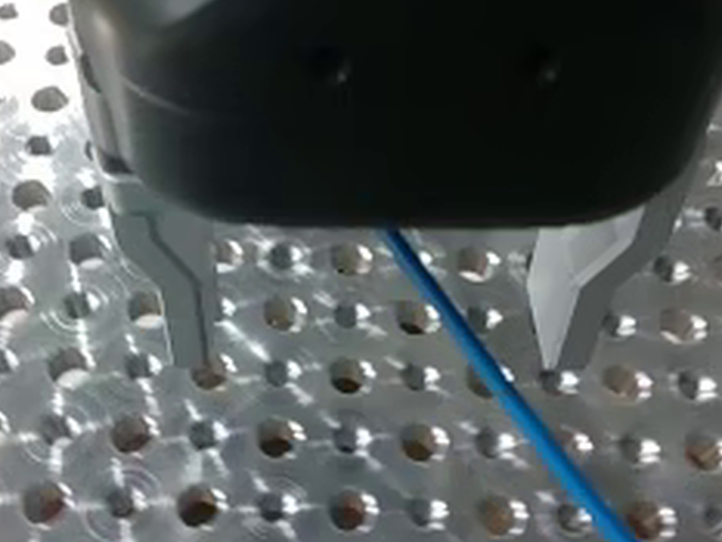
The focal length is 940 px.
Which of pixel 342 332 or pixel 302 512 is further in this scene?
pixel 342 332

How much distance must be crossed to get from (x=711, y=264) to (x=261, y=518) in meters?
0.115

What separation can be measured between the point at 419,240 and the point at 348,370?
0.035m

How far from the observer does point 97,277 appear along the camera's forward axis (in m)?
0.198

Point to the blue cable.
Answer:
(512,413)

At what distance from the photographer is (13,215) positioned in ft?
0.670

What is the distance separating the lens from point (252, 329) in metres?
0.195

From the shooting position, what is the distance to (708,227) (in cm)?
22.0

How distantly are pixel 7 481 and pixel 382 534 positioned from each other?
0.071m

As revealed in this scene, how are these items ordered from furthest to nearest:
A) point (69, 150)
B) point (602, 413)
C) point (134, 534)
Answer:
point (69, 150)
point (602, 413)
point (134, 534)

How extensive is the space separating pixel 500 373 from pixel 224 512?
61mm

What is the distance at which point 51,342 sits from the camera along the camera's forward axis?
7.45 inches

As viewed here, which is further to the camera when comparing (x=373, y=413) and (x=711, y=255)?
(x=711, y=255)

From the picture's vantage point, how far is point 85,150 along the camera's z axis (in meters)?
0.216

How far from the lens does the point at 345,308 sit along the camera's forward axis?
0.200m

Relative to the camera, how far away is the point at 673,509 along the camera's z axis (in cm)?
18.3

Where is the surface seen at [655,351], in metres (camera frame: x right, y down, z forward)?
(0.062, 0.017, 0.201)

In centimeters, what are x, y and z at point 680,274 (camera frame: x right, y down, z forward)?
(7.0, 0.1, 21.3)
